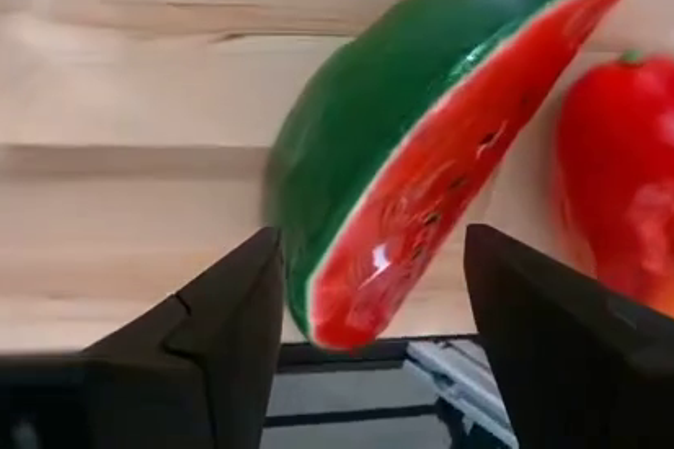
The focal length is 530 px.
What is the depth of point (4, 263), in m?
0.174
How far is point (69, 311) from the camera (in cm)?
19.0
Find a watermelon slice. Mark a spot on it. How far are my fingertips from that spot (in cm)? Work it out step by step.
Where the fingertips would meet: pixel (384, 244), depth ≈ 10.9 cm
Watermelon slice: pixel (418, 100), depth ≈ 11.8 cm
Ahead = object depth - fingertip depth = 11.8 - 10.9 = 0.9 cm
Right of the fingertips ≈ 0.9 cm
Down from the fingertips ≈ -3.1 cm
Distance = √(ahead² + right² + down²) = √(0.9² + 0.9² + (-3.1)²) = 3.4 cm
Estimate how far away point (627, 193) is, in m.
0.144
